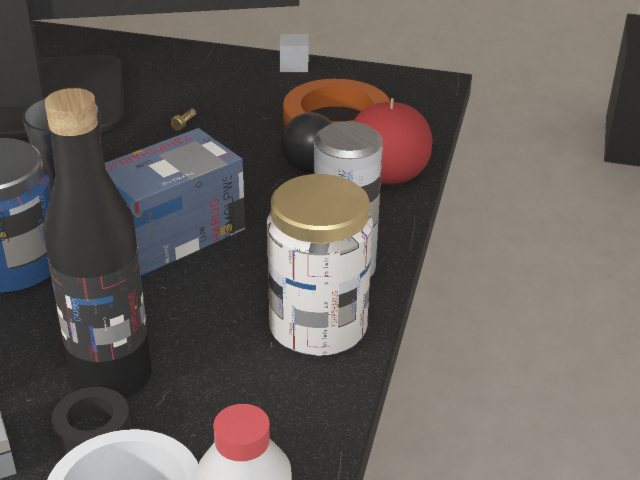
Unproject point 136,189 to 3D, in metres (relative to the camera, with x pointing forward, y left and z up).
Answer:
(0.820, 0.149, 0.041)

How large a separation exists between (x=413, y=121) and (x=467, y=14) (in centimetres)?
251.5

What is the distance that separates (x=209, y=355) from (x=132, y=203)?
139 mm

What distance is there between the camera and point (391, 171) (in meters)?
0.930

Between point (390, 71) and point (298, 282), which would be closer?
point (298, 282)

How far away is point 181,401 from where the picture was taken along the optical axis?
0.733 m

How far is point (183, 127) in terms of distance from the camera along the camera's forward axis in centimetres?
104.3

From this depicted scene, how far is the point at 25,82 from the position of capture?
1050 millimetres

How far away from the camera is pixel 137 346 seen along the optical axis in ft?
2.358

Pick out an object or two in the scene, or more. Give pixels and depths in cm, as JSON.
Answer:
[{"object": "bolt", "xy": [182, 120], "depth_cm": 103.9}, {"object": "jar", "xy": [319, 264], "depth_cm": 71.4}]

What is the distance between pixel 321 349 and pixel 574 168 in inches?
76.13

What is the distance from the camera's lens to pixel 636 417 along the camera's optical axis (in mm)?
1867

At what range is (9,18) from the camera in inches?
39.67

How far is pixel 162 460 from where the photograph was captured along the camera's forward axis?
64.2cm

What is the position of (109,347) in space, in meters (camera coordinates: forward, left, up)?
(0.701, 0.147, -0.075)

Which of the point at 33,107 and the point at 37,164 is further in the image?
the point at 33,107

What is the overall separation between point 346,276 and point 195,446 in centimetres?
16.0

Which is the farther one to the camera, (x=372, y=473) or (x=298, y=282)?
(x=372, y=473)
